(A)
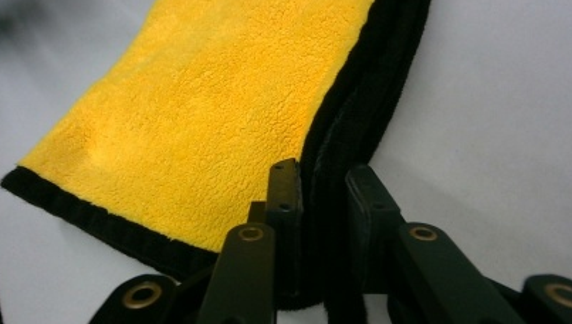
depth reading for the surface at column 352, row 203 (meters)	0.08
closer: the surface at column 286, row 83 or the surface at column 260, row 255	surface at column 260, row 255
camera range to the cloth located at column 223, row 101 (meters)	0.14
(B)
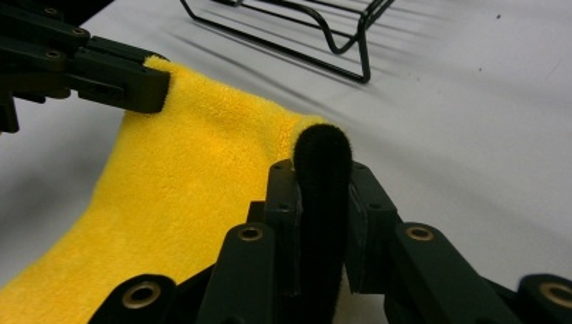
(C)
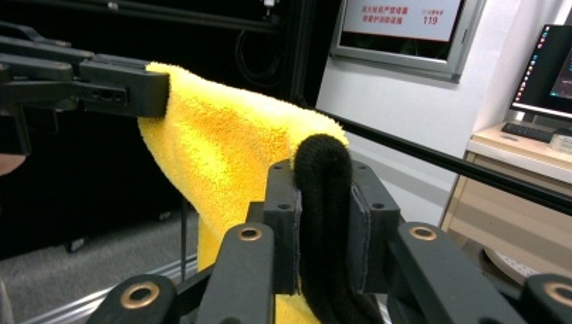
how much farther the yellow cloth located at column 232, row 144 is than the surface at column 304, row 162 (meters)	0.06
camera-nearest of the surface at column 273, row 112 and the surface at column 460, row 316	surface at column 460, row 316
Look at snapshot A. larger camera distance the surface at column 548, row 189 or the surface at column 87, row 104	surface at column 87, row 104
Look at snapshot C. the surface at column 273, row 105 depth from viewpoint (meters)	0.14
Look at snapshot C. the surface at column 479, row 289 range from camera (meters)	0.05
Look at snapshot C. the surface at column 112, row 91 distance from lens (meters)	0.15
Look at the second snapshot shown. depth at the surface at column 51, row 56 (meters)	0.13
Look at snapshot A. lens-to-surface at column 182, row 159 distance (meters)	0.13
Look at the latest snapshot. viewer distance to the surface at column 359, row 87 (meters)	1.45
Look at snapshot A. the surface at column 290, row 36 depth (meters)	0.15
